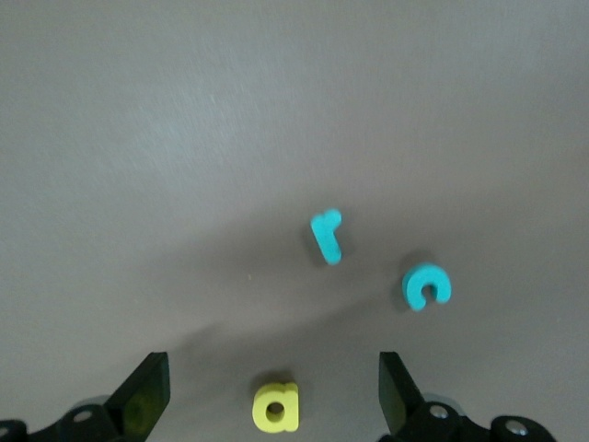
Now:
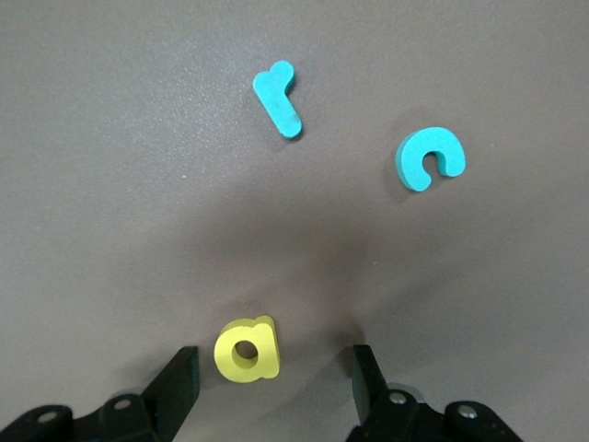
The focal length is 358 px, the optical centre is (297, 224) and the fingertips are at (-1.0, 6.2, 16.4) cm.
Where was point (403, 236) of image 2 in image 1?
[400, 337]
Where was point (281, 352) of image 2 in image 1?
[301, 411]
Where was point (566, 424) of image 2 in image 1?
out of view
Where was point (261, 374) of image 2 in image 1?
[285, 427]
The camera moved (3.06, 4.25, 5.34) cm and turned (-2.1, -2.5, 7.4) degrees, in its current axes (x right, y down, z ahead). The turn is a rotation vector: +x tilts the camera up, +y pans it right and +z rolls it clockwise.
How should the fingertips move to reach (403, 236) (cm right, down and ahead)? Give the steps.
In image 1: (400, 337)
Lens distortion: small
Without the rotation = (400, 337) rotated by (2.1, 2.5, -7.4) degrees = (429, 309)
Disparity in y = 309 - 236 = 73 px
Pixels from centre = 309 - 224 = 85 px
Depth = (focal length · move down - pixels from centre · move ahead) / disparity = (358 · 4.25 - 85 · 5.34) / 73 = (1521.5 - 453.9) / 73 = 1067.6 / 73 = 14.6 cm
Right of the camera = (x - centre x) · depth / focal length = (403 - 297) · 14.6 / 358 = 4.3 cm
Down from the camera = (y - centre y) · depth / focal length = (236 - 224) · 14.6 / 358 = 0.5 cm
Offset = (right, down, depth) - fingertips = (4.3, 0.5, 14.6) - (-1.0, 6.2, 16.4) = (5.3, -5.7, -1.8) cm
Between the fingers? no
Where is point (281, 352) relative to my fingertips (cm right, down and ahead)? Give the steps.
In image 1: (301, 411)
Lens distortion: small
Without the rotation = (301, 411) rotated by (2.1, 2.5, -7.4) degrees = (339, 392)
Disparity in x = 339 - 281 = 58 px
Pixels from centre = 339 - 297 = 42 px
Depth = (focal length · move right - pixels from centre · move ahead) / disparity = (358 · 3.06 - 42 · 5.34) / 58 = (1095.48 - 224.28) / 58 = 871.2 / 58 = 15.0 cm
Right of the camera = (x - centre x) · depth / focal length = (281 - 297) · 15.0 / 358 = -0.7 cm
Down from the camera = (y - centre y) · depth / focal length = (352 - 224) · 15.0 / 358 = 5.4 cm
Offset = (right, down, depth) - fingertips = (-0.7, 5.4, 15.0) - (-1.0, 6.2, 16.4) = (0.3, -0.8, -1.4) cm
Between the fingers? yes
